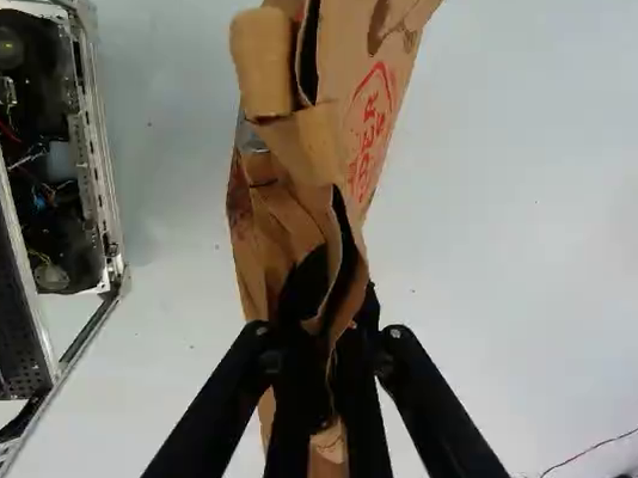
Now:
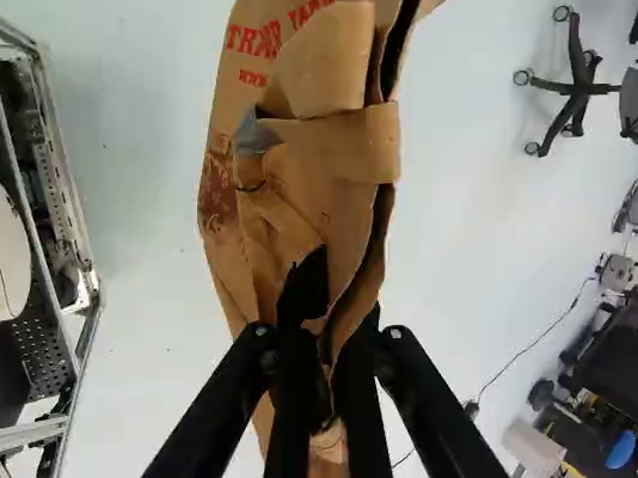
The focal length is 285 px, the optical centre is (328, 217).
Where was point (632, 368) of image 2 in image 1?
out of view
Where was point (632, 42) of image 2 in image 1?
out of view
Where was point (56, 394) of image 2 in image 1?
[26, 401]
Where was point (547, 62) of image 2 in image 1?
out of view
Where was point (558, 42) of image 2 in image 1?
out of view
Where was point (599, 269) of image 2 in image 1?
out of view
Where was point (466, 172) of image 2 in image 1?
[591, 209]
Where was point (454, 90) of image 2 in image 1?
[597, 97]
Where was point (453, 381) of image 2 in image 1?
[510, 456]
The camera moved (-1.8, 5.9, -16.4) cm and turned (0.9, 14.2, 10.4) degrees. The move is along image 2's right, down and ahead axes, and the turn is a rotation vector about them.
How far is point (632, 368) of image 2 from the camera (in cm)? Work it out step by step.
In image 1: out of view, so can't triangulate
Depth ≈ 250.4 cm
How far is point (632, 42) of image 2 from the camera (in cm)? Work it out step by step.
In image 1: out of view, so can't triangulate
Depth ≈ 190.3 cm
